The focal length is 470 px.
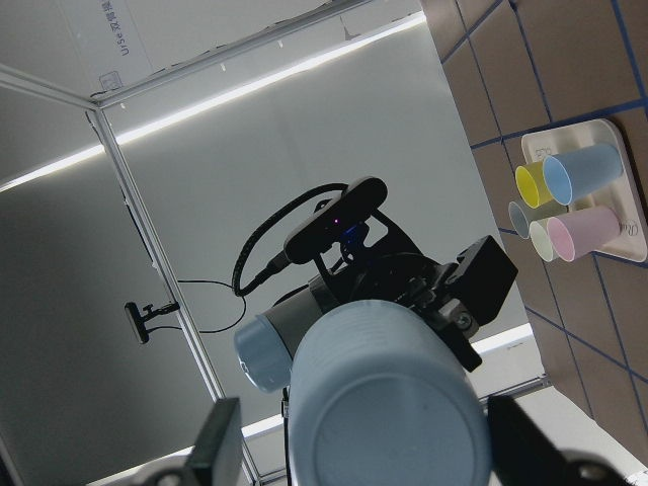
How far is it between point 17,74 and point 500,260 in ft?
3.37

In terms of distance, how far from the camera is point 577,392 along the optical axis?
1182 mm

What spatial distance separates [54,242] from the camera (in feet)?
8.34

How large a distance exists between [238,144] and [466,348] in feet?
7.90

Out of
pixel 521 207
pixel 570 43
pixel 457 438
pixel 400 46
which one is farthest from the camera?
pixel 400 46

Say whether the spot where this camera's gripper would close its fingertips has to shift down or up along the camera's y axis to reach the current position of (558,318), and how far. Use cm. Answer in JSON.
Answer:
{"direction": "down", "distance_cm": 12.9}

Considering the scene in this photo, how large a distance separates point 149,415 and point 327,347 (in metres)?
2.89

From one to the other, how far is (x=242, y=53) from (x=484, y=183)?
75.1cm

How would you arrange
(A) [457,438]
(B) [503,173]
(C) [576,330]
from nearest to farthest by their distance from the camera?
(A) [457,438]
(C) [576,330]
(B) [503,173]

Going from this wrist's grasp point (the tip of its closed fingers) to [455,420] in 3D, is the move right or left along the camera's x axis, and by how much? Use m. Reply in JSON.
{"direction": "right", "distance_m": 0.027}

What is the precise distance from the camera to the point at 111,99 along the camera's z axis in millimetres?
1272

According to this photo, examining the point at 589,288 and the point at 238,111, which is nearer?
the point at 589,288

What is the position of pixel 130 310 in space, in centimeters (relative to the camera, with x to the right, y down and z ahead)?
(-53.5, 18.8, 125.5)

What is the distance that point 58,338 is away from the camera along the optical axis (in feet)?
8.59

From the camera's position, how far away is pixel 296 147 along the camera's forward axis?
2.48m

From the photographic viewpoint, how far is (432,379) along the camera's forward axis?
0.14 m

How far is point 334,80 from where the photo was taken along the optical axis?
7.966ft

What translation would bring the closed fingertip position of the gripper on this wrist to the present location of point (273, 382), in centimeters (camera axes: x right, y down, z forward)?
(-6.1, 6.8, 26.3)

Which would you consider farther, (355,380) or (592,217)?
(592,217)

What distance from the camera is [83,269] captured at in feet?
8.39

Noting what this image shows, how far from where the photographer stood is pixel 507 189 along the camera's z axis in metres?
1.13

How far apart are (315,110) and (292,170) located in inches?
13.15

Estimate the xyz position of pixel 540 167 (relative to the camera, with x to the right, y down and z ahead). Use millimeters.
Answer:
(346, -120, 770)

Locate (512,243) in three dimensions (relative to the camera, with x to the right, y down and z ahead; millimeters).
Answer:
(490, 9, 1253)

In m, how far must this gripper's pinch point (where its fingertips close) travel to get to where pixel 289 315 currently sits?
0.26

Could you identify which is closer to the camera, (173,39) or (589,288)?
(589,288)

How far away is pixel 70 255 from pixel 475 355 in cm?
277.5
